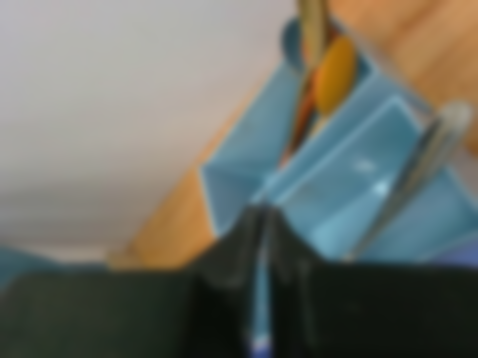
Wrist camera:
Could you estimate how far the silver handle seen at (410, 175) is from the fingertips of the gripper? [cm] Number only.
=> 6.9
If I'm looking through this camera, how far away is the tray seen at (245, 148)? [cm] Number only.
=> 29.0
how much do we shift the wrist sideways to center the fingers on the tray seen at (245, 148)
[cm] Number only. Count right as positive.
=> -1.4
